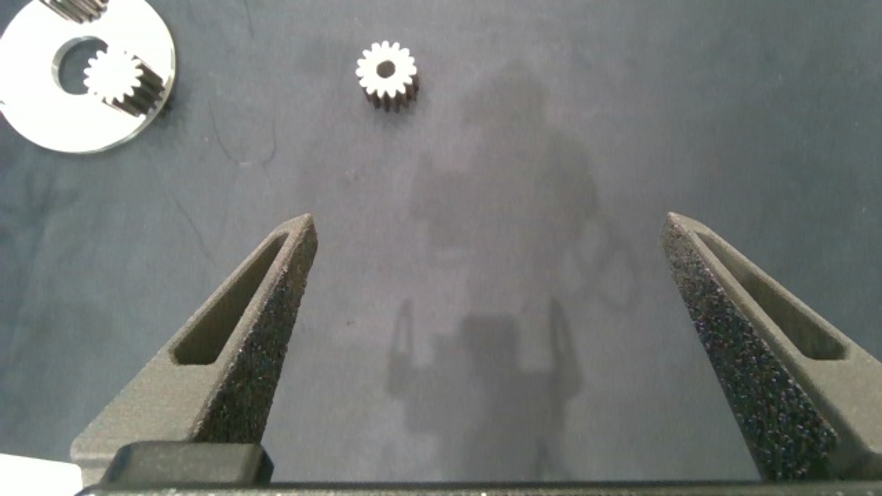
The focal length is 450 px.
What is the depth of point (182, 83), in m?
0.350
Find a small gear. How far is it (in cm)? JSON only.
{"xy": [387, 69], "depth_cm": 32.5}
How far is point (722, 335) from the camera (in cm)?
9.7
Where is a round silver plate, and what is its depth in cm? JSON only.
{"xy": [65, 121], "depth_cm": 34.3}
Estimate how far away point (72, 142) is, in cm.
34.0
